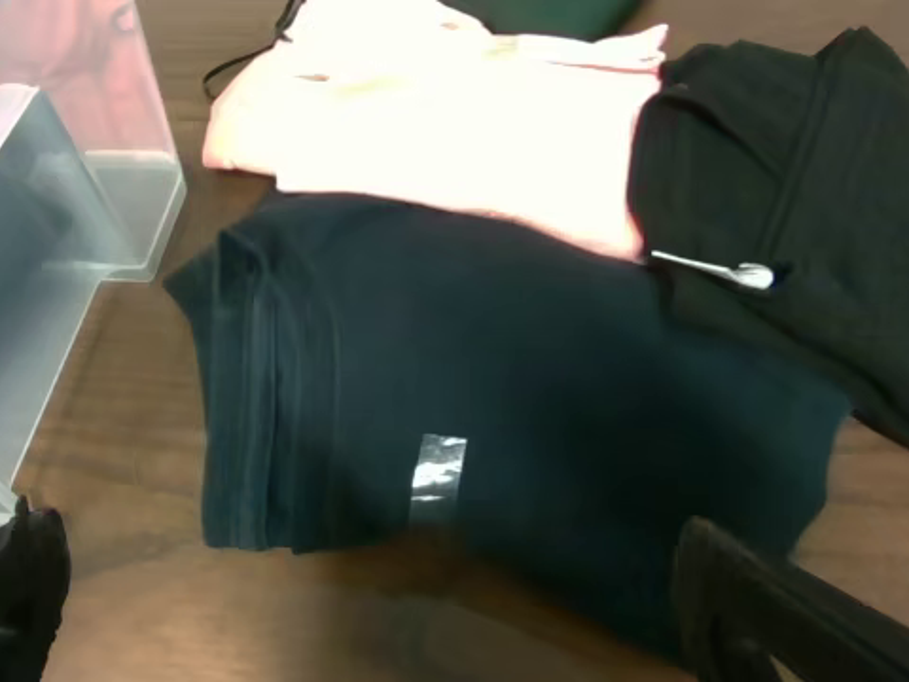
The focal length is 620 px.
Sideways distance, fingertips to the black garment at pixel (402, 321) (cm)? A rough figure will do.
=> 1 centimeter to the right or so.
The black garment at pixel (402, 321) — how far ahead of the fingertips along the approach axis (cm)? A rough figure will do.
=> 10 centimeters or so.
